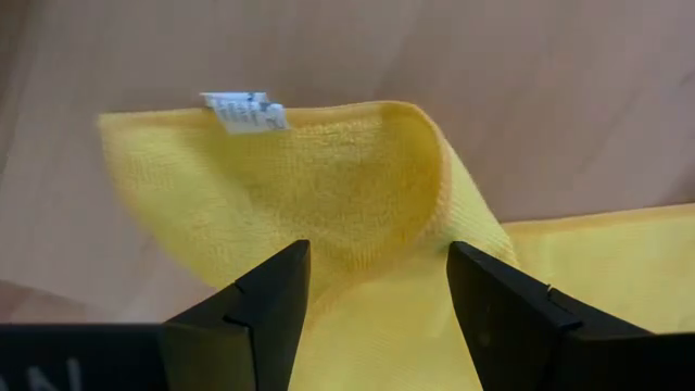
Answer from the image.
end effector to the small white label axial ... 0.018 m.
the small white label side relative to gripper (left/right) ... Left.
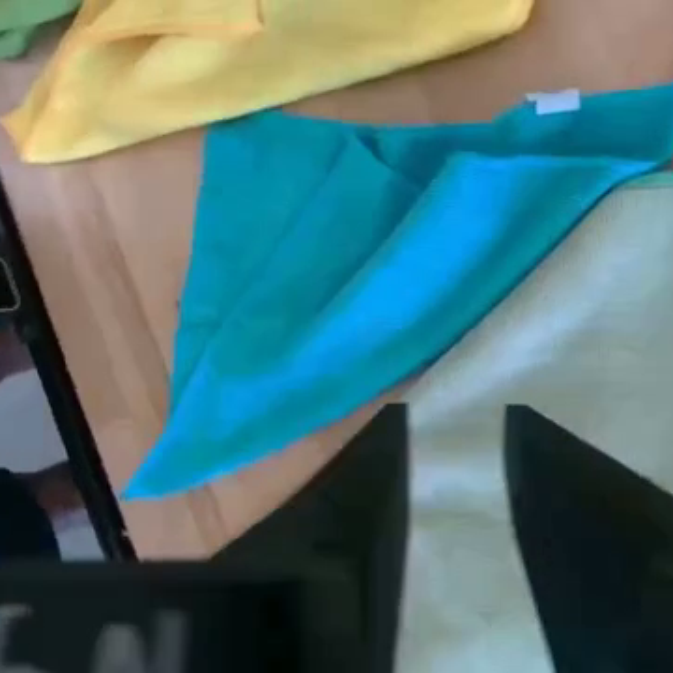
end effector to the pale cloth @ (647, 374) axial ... 0.172 m.
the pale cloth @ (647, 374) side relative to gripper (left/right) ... Right.
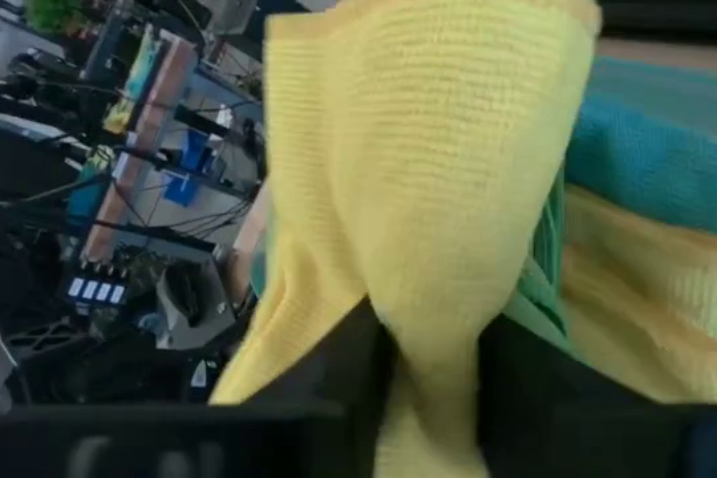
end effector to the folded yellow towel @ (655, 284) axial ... 0.013 m.
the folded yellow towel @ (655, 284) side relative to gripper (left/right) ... Right.
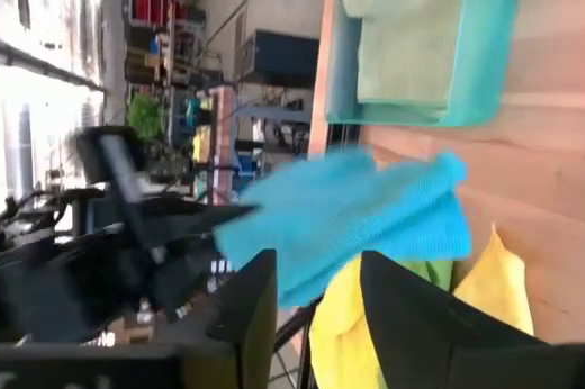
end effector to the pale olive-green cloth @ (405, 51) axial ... 0.374 m.
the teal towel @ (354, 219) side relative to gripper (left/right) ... Right.
